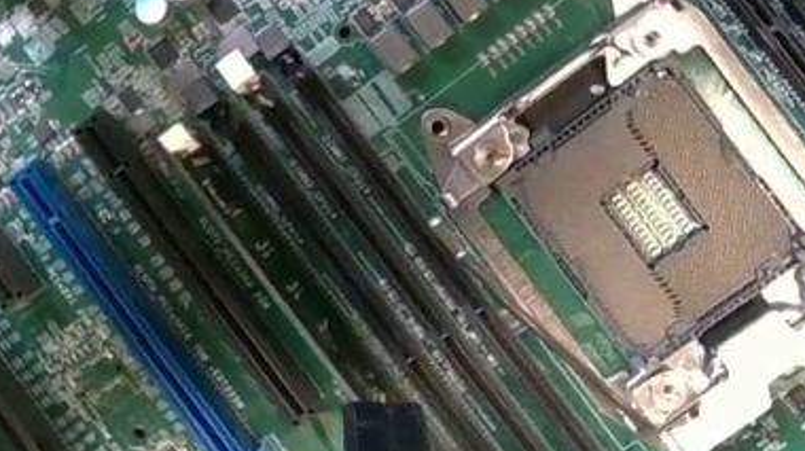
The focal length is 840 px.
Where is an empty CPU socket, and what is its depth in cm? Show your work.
Position in the image: (651, 219)
Edges: (580, 117), (732, 310)
Size in pixels = sqrt((732 - 580)**2 + (310 - 117)**2) = 246 px
Physical size ~ 5.8 cm
Distance = focal length * physical size / size in pixels = 840 * 5.8 / 246 = 19.8 cm
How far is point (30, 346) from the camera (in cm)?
21.3
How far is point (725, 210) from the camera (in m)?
0.199
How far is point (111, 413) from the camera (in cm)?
21.2
